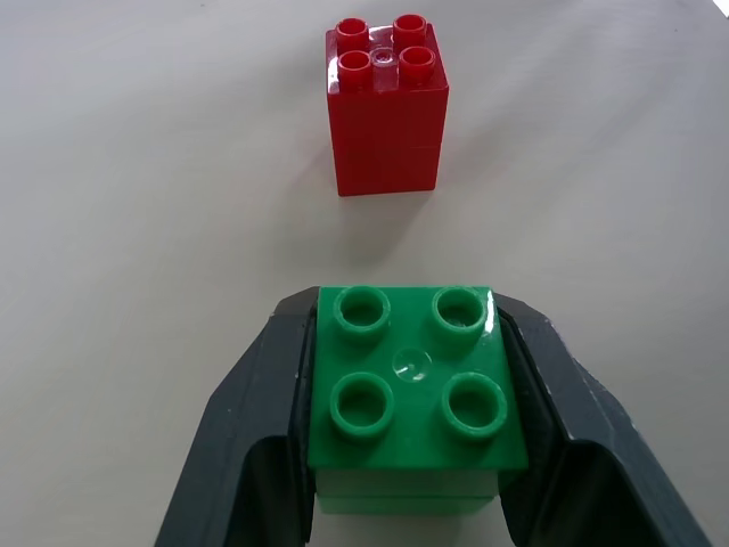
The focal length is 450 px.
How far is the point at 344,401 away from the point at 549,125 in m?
0.138

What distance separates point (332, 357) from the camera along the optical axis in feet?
0.242

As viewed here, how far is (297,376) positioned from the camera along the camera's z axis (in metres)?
0.064

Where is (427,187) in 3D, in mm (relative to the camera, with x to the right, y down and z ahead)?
(21, -30, 151)

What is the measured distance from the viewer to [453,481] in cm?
6.9

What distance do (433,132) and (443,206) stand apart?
0.080 ft

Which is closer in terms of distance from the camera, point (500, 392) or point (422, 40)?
point (500, 392)

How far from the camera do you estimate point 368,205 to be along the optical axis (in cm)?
15.1

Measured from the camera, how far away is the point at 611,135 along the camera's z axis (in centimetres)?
15.8

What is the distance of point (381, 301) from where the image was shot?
76 mm

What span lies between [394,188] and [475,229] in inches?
1.22

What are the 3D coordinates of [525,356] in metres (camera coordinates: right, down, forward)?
(0.025, 0.013, 0.070)

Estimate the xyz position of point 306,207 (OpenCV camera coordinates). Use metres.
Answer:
(-0.019, -0.023, 0.152)

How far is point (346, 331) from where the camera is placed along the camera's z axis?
0.237 feet

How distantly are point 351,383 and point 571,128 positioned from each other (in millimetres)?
139

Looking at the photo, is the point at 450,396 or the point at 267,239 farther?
the point at 267,239

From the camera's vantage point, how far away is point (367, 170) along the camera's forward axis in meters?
0.145

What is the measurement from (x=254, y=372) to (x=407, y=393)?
23 mm

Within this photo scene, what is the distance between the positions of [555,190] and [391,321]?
3.76 inches

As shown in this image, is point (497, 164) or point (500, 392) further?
point (497, 164)

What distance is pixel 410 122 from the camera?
0.132 m
